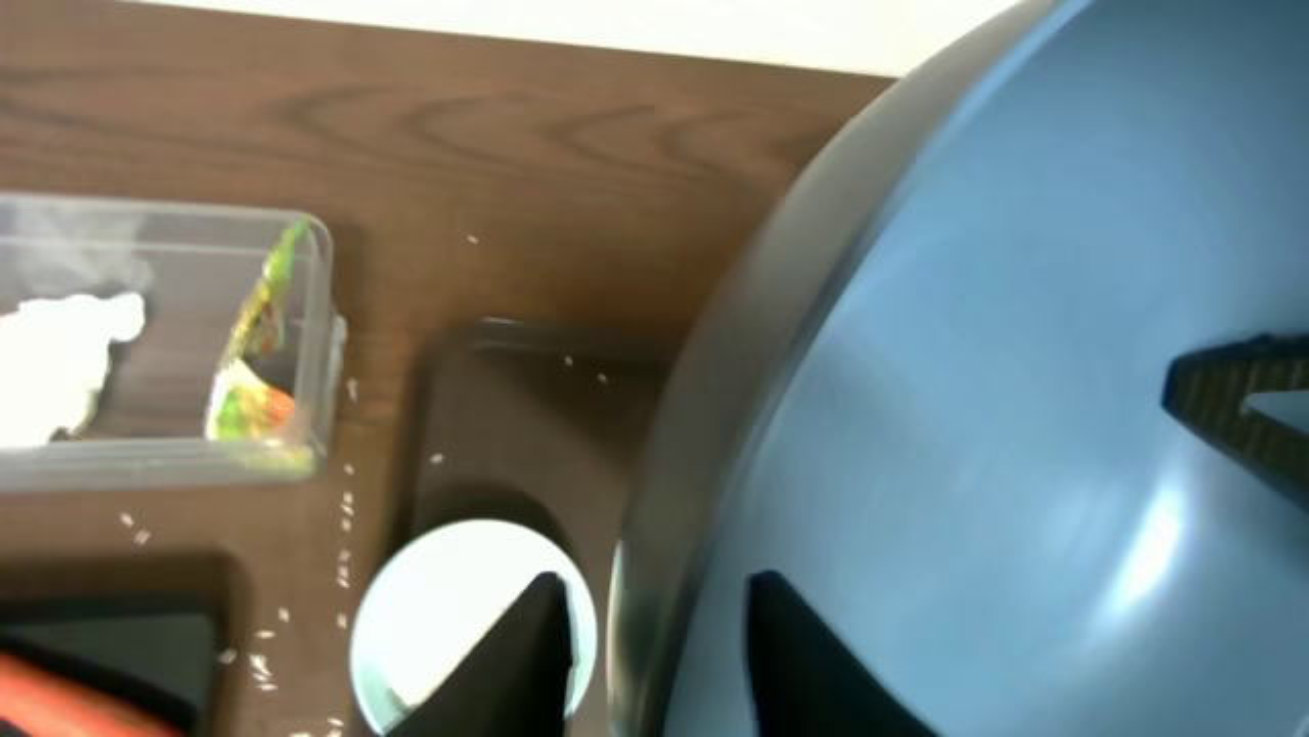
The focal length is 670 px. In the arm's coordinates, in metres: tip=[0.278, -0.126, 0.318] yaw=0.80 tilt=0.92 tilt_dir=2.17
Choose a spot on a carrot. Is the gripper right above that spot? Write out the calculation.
Carrot: at (48, 692)
Where the gripper would land: (652, 604)
Offset right in the image ≈ -0.215 m
Offset up in the image ≈ -0.017 m
Image right, in the arm's axes = (cos(yaw), sin(yaw)) = (cos(0.80), sin(0.80)) = (0.697, 0.717)
Image up, in the arm's axes = (-sin(yaw), cos(yaw)) = (-0.717, 0.697)
Move = offset right · image right + offset up · image up = -0.215 · (0.697, 0.717) + (-0.017) · (-0.717, 0.697) = (-0.138, -0.166) m
Target = tip + move = (0.278, -0.126) + (-0.138, -0.166) = (0.140, -0.292) m
Distance to move = √((-0.138)² + (-0.166)²) = 0.216 m
Lined up (within 0.02 m)? 0.216 ≥ 0.02, so no
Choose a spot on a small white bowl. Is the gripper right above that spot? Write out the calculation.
Small white bowl: at (442, 590)
Where the gripper would land: (652, 604)
Offset right in the image ≈ -0.043 m
Offset up in the image ≈ 0.035 m
Image right, in the arm's axes = (cos(yaw), sin(yaw)) = (cos(0.80), sin(0.80)) = (0.697, 0.717)
Image up, in the arm's axes = (-sin(yaw), cos(yaw)) = (-0.717, 0.697)
Move = offset right · image right + offset up · image up = -0.043 · (0.697, 0.717) + 0.035 · (-0.717, 0.697) = (-0.055, -0.006) m
Target = tip + move = (0.278, -0.126) + (-0.055, -0.006) = (0.223, -0.132) m
Distance to move = √((-0.055)² + (-0.006)²) = 0.055 m
Lined up (within 0.02 m)? 0.055 ≥ 0.02, so no
